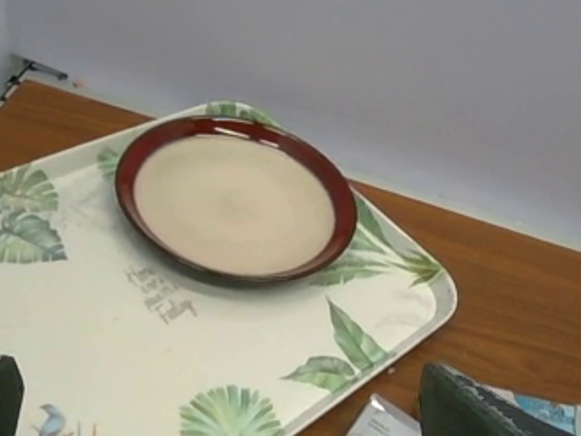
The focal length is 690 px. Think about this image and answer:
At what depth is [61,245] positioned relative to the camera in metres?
0.52

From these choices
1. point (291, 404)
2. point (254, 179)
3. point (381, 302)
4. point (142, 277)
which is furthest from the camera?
point (254, 179)

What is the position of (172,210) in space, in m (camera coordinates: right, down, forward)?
(-0.096, -0.006, 0.560)

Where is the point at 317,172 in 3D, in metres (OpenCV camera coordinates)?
(0.024, -0.040, 0.634)

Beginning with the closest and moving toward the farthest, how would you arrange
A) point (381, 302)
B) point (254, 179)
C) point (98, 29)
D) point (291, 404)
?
point (291, 404) < point (381, 302) < point (254, 179) < point (98, 29)

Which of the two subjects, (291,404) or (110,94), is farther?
(110,94)

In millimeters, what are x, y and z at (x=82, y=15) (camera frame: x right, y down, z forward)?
(-199, -193, 664)

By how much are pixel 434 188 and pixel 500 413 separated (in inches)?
23.35

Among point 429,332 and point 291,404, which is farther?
point 429,332

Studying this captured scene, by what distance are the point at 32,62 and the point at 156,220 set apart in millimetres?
274

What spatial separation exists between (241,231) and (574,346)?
0.29 meters

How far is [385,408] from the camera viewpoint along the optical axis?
0.44 m

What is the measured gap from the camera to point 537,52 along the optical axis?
60.5cm

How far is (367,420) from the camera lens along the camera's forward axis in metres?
0.43

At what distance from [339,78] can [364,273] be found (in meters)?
0.19

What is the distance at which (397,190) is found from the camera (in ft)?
2.24

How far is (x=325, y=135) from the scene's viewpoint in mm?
694

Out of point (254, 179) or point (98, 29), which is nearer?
point (254, 179)

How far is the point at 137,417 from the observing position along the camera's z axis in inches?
17.04

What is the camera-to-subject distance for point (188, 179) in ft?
1.94

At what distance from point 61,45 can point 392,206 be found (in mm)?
363

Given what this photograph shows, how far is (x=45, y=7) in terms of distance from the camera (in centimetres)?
66.6

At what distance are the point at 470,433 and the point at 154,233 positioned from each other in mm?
443
